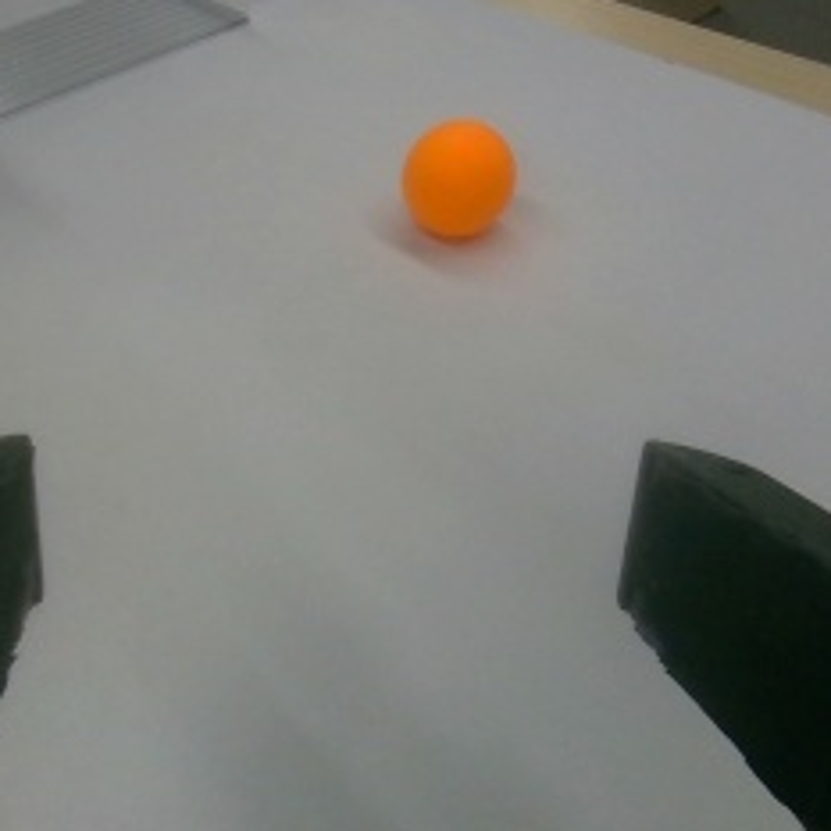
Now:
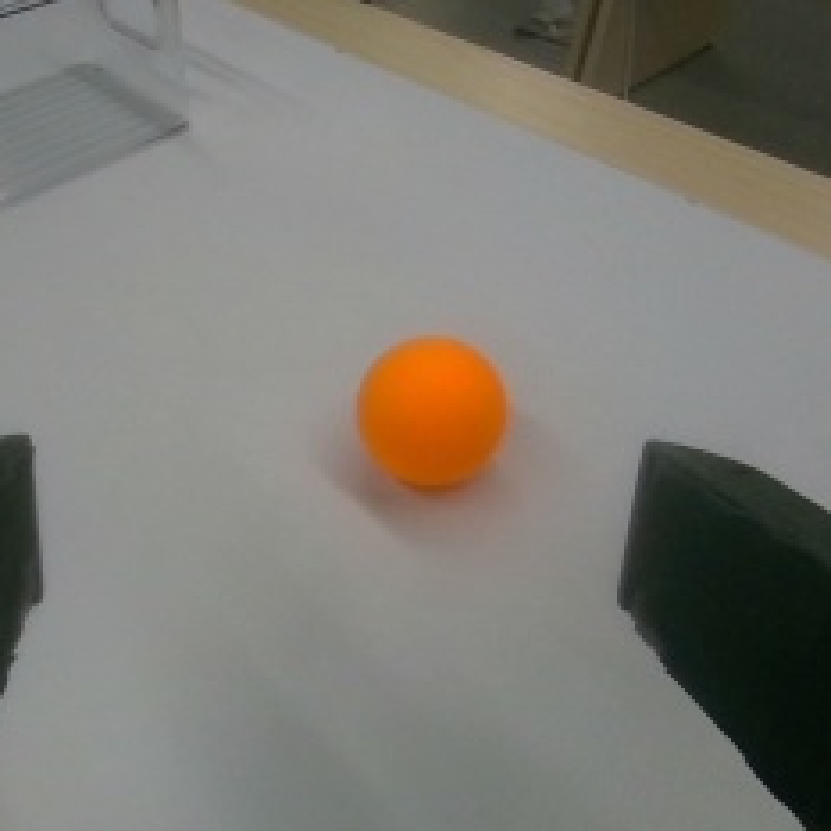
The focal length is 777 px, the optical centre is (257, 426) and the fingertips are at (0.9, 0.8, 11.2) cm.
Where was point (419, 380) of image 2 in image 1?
[449, 151]
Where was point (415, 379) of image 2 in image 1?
[446, 151]
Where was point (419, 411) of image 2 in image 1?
[448, 174]
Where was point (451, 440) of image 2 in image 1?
[471, 195]
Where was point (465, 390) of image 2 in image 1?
[484, 158]
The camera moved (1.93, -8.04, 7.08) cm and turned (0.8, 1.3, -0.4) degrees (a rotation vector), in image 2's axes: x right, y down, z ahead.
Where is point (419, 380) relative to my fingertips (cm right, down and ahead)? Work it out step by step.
Same point in image 1: (449, 151)
Lens distortion: small
Corrected for the turn = (449, 151) rotated by (-0.8, -1.3, 0.4) degrees = (431, 166)
Shift in y = 166 - 380 = -214 px
Pixels from centre = 166 - 426 = -260 px
Depth = (focal length · move down - pixels from centre · move ahead) / shift = (777 · (-8.04) - (-260) · 7.08) / (-214) = (-6247.08 - (-1840.8)) / (-214) = -4406.28 / (-214) = 20.6 cm
Right of the camera = (x - centre x) · depth / focal length = (419 - 257) · 20.6 / 777 = 4.3 cm
Down from the camera = (y - centre y) · depth / focal length = (380 - 426) · 20.6 / 777 = -1.2 cm
From the fingertips = (right, down, depth) - fingertips = (4.3, -1.2, 20.6) - (0.9, 0.8, 11.2) = (3.4, -2.0, 9.4) cm
If I closed now, would that point be between the fingertips? no
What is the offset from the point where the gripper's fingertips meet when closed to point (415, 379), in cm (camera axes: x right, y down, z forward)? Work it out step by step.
Same point in image 1: (446, 151)
Lens distortion: small
Corrected for the turn = (446, 151) rotated by (-0.8, -1.3, 0.4) degrees = (428, 166)
Shift in y = 166 - 379 = -213 px
Pixels from centre = 166 - 426 = -260 px
Depth = (focal length · move down - pixels from centre · move ahead) / shift = (777 · (-8.04) - (-260) · 7.08) / (-213) = (-6247.08 - (-1840.8)) / (-213) = -4406.28 / (-213) = 20.7 cm
Right of the camera = (x - centre x) · depth / focal length = (415 - 257) · 20.7 / 777 = 4.2 cm
Down from the camera = (y - centre y) · depth / focal length = (379 - 426) · 20.7 / 777 = -1.3 cm
From the fingertips = (right, down, depth) - fingertips = (4.2, -1.3, 20.7) - (0.9, 0.8, 11.2) = (3.3, -2.1, 9.5) cm
If I closed now, would that point be between the fingertips? no
